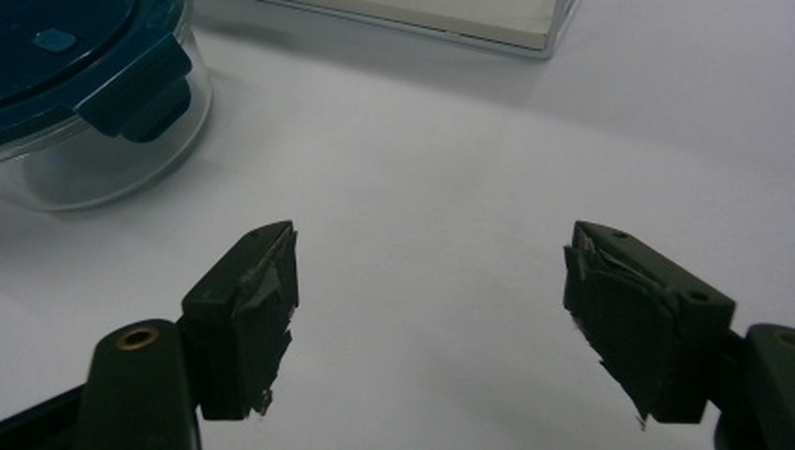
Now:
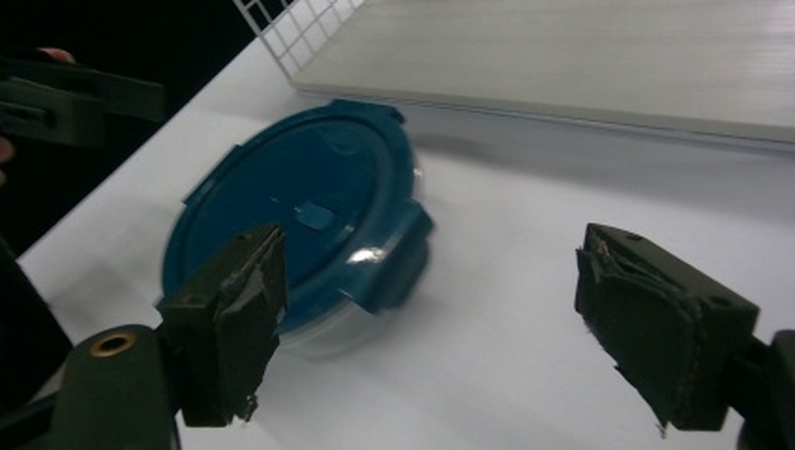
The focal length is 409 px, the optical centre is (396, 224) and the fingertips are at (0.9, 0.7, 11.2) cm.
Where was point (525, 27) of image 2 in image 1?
out of view
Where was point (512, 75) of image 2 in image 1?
out of view
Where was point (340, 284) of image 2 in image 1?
[66, 99]
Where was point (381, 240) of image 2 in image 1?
[123, 63]
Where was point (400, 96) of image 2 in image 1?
out of view
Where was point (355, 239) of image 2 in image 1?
[96, 62]
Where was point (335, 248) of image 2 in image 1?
[71, 69]
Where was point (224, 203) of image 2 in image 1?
out of view
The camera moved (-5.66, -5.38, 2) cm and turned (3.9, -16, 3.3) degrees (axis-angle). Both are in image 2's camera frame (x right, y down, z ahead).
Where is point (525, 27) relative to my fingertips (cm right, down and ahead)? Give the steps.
Same point in image 1: out of view, so can't triangulate
Depth ≈ 31.0 cm
Right of the camera ≈ 9.9 cm
Down from the camera ≈ -15.1 cm
Offset = (right, down, depth) - fingertips = (9.9, -15.1, 31.0) - (0.9, 0.7, 11.2) = (9.0, -15.8, 19.8) cm
Between the fingers? no
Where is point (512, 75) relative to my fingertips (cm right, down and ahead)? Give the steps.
Same point in image 1: out of view, so can't triangulate
Depth ≈ 28.2 cm
Right of the camera = (x - centre x) · depth / focal length = (512 - 396) · 28.2 / 409 = 8.0 cm
Down from the camera = (y - centre y) · depth / focal length = (75 - 224) · 28.2 / 409 = -10.3 cm
Offset = (right, down, depth) - fingertips = (8.0, -10.3, 28.2) - (0.9, 0.7, 11.2) = (7.1, -11.0, 17.0) cm
Between the fingers? no
